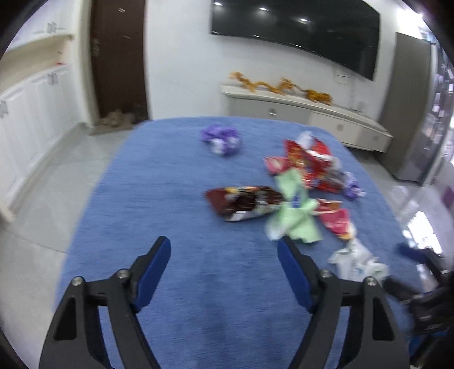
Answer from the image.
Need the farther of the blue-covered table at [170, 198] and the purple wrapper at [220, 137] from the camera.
purple wrapper

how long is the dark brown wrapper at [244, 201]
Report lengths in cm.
9.5

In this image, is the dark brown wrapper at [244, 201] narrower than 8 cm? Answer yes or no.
Yes.

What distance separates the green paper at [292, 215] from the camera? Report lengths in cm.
20.4

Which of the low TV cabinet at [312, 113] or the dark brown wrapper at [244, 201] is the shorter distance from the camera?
dark brown wrapper

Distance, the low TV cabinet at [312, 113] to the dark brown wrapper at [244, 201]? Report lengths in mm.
1228

